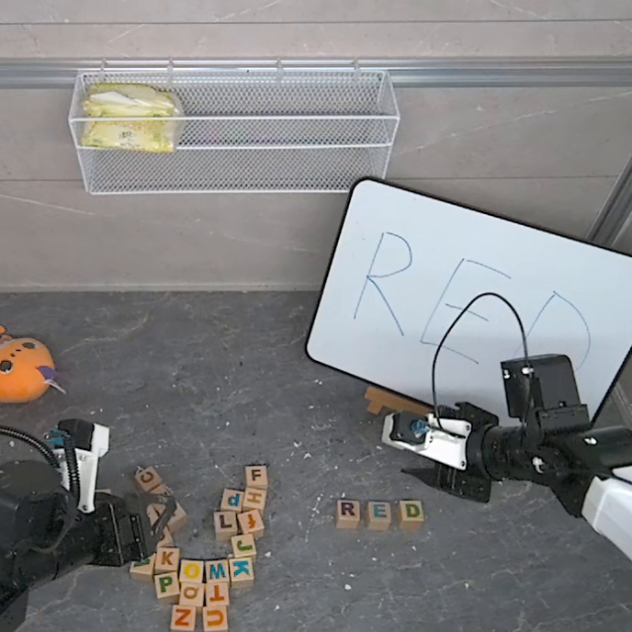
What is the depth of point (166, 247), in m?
1.20
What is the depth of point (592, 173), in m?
1.09
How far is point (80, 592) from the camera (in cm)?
88.7
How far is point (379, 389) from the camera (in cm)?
102.9
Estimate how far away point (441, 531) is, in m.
0.94
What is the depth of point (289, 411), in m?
1.06
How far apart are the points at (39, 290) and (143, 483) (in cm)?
47.2
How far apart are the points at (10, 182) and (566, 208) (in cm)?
93.1
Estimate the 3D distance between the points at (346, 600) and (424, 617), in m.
0.10
